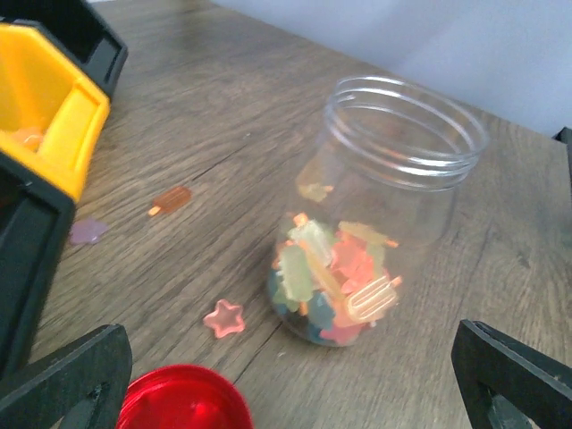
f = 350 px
Q1. Vertical misalignment, gripper frame, to the orange bin at 48,97: how much and which way? No need to be exact. Reply in plain English.
A1. Around 43 millimetres up, I think.

Q2. The black bin at 68,22: lateral and vertical shift needed to align the TCP? No need to be exact. Reply in plain English.
A2. 217 millimetres left and 102 millimetres up, roughly.

Q3. What left-right shift would put the TCP in line with the orange bin at 48,97? No need to be exact. Reply in plain English.
A3. Probably 183 millimetres left.

Q4. The orange bin at 48,97 — depth? No need to be exact. Reply in plain English.
A4. Looks like 262 millimetres.

Q5. The black bin at 68,22 — how far ahead of the fingertips along the approach axis? No need to be exact. Reply in plain English.
A5. The black bin at 68,22 is 314 millimetres ahead.

